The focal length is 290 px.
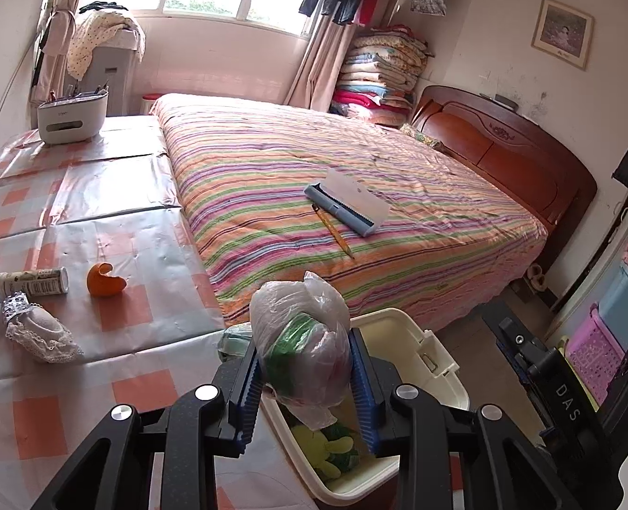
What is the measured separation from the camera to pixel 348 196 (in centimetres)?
52.7

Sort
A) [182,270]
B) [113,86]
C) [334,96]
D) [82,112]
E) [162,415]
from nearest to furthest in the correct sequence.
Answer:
[162,415] → [182,270] → [82,112] → [113,86] → [334,96]

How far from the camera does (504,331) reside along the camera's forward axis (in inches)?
5.58

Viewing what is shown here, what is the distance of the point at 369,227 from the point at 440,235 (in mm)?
240

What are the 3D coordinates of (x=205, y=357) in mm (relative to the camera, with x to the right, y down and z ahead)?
(-99, 93, 238)

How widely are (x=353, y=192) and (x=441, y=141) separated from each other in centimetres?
199.9

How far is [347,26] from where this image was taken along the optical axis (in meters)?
2.15

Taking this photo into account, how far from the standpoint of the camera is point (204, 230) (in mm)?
426

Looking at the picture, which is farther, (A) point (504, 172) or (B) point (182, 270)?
(A) point (504, 172)

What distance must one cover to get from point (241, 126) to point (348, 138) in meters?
0.48

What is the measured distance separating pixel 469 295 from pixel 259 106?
4.028ft

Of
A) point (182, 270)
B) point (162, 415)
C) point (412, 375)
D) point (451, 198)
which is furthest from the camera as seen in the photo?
point (451, 198)

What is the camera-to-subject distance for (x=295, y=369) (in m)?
0.10

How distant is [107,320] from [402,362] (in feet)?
1.18

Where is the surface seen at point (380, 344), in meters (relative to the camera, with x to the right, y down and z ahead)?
(0.090, 0.119, 0.367)

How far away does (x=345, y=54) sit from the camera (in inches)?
95.49

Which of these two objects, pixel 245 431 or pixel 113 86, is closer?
pixel 245 431

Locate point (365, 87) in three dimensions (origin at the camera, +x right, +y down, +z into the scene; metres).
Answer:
(0.483, -1.546, 2.297)

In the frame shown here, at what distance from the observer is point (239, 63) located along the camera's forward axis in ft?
7.24

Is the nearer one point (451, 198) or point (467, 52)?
point (451, 198)

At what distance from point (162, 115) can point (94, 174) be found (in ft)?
2.20

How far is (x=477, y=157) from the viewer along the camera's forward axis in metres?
1.86

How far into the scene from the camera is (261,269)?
14.31 inches
